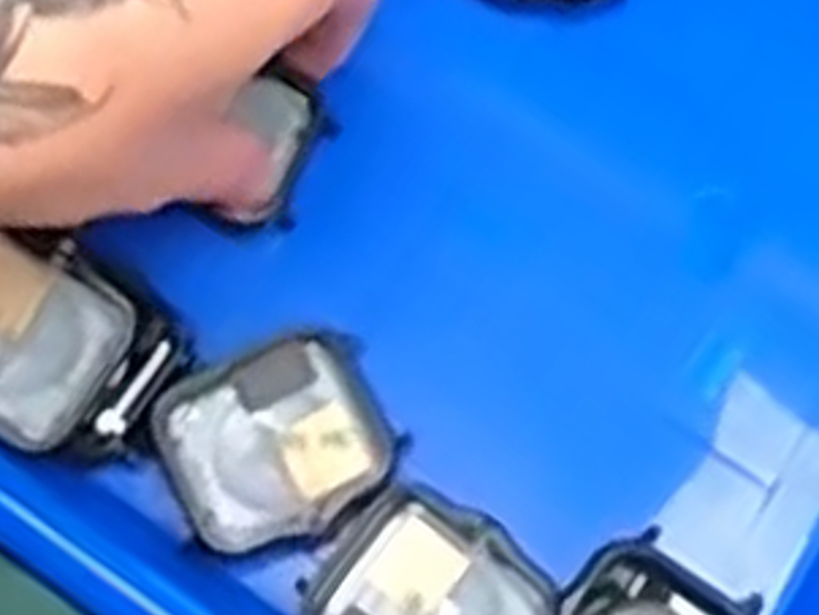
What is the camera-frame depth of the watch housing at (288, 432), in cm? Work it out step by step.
Edges: (174, 498), (375, 399)
Actual size across the view ≈ 4.5 cm
Size in pixels = √((375 - 174)² + (498 - 399)²) = 224 px
Focal length ≈ 1800 px
Depth = focal length × actual size / size in pixels = 1800 × 4.5 / 224 = 36.2 cm
